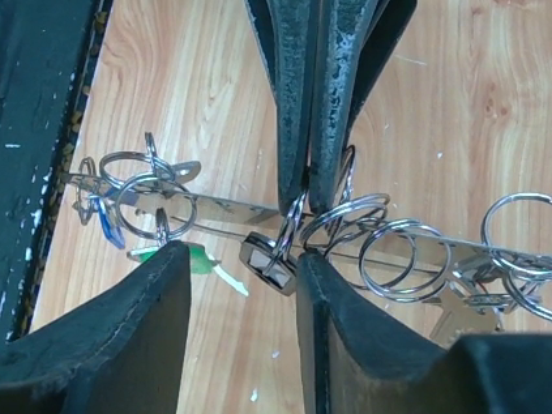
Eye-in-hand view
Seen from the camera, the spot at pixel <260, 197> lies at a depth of 36 cm.
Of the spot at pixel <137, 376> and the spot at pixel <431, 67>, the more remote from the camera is the spot at pixel <431, 67>.
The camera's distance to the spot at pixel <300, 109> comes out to 12 cm.
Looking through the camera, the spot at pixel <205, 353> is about 33 cm away.
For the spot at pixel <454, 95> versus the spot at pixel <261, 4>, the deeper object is the spot at pixel <454, 95>.
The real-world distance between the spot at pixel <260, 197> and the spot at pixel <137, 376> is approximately 27 cm.
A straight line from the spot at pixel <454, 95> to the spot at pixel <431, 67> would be 3 cm long.
